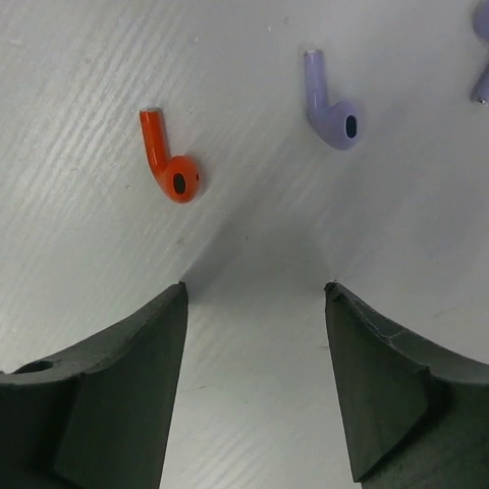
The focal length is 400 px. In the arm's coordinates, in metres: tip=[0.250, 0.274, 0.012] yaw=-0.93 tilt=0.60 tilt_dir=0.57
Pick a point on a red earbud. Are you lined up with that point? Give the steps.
Red earbud: at (171, 168)
Where the gripper would land if lowered straight down: (255, 288)
Error right in the image ≈ -0.027 m
Error up in the image ≈ 0.046 m
Image right, in the arm's axes = (cos(yaw), sin(yaw)) = (cos(-0.93), sin(-0.93)) = (0.598, -0.802)
Image up, in the arm's axes = (-sin(yaw), cos(yaw)) = (0.802, 0.598)
Move = error right * image right + error up * image up = -0.027 * (0.598, -0.802) + 0.046 * (0.802, 0.598) = (0.021, 0.049) m
New position = tip + move = (0.250, 0.274) + (0.021, 0.049) = (0.271, 0.323) m
Length of the move = sqrt(0.021^2 + 0.049^2) = 0.053 m
Lined up (within 0.02 m)? 0.053 >= 0.02, so no
